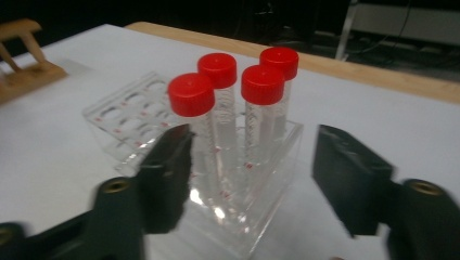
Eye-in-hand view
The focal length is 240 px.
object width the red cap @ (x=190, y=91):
0.019 m
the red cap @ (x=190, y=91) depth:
0.101 m
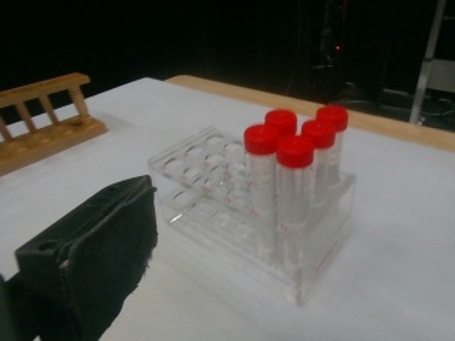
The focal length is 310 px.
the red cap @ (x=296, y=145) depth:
0.166 m
